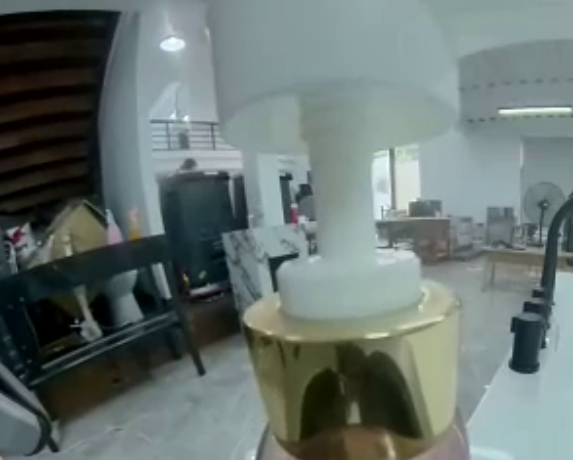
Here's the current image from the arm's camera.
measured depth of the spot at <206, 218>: 2.7 meters
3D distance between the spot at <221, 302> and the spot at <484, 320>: 2.2 meters
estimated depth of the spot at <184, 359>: 2.1 meters
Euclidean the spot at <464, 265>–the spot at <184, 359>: 4.3 meters
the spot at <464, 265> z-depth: 4.3 meters
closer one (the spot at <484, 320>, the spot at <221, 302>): the spot at <484, 320>
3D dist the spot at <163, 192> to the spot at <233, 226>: 0.7 meters
